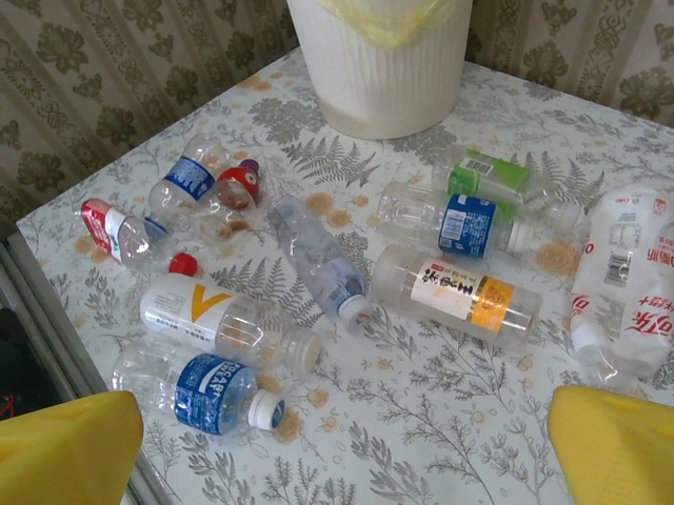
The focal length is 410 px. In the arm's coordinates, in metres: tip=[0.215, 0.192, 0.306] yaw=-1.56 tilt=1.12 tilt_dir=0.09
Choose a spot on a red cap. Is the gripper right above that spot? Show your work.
Red cap: pixel (183, 263)
Spot straight below the gripper: below the picture
Gap right in the picture ≈ -0.225 m
Gap up in the picture ≈ 0.260 m
Picture right, in the arm's axes = (cos(yaw), sin(yaw)) = (cos(-1.56), sin(-1.56)) = (0.011, -1.000)
Picture up, in the arm's axes = (-sin(yaw), cos(yaw)) = (1.000, 0.011)
Move = gap right × picture right + gap up × picture up = -0.225 × (0.011, -1.000) + 0.260 × (1.000, 0.011) = (0.258, 0.228) m
New position = tip + move = (0.215, 0.192) + (0.258, 0.228) = (0.473, 0.420) m
Distance to move = √(0.258² + 0.228²) = 0.344 m
Lined up (within 0.02 m)? 0.344 ≥ 0.02, so no
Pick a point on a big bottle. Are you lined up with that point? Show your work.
Big bottle: pixel (251, 331)
Spot straight below the gripper: below the picture
Gap right in the picture ≈ -0.123 m
Gap up in the picture ≈ 0.153 m
Picture right, in the arm's axes = (cos(yaw), sin(yaw)) = (cos(-1.56), sin(-1.56)) = (0.011, -1.000)
Picture up, in the arm's axes = (-sin(yaw), cos(yaw)) = (1.000, 0.011)
Move = gap right × picture right + gap up × picture up = -0.123 × (0.011, -1.000) + 0.153 × (1.000, 0.011) = (0.152, 0.125) m
New position = tip + move = (0.215, 0.192) + (0.152, 0.125) = (0.367, 0.317) m
Distance to move = √(0.152² + 0.125²) = 0.197 m
Lined up (within 0.02 m)? 0.197 ≥ 0.02, so no
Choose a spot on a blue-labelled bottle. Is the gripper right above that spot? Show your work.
Blue-labelled bottle: pixel (314, 253)
Spot straight below the gripper: below the picture
Gap right in the picture ≈ -0.065 m
Gap up in the picture ≈ 0.242 m
Picture right, in the arm's axes = (cos(yaw), sin(yaw)) = (cos(-1.56), sin(-1.56)) = (0.011, -1.000)
Picture up, in the arm's axes = (-sin(yaw), cos(yaw)) = (1.000, 0.011)
Move = gap right × picture right + gap up × picture up = -0.065 × (0.011, -1.000) + 0.242 × (1.000, 0.011) = (0.241, 0.068) m
New position = tip + move = (0.215, 0.192) + (0.241, 0.068) = (0.456, 0.260) m
Distance to move = √(0.241² + 0.068²) = 0.250 m
Lined up (within 0.02 m)? 0.250 ≥ 0.02, so no
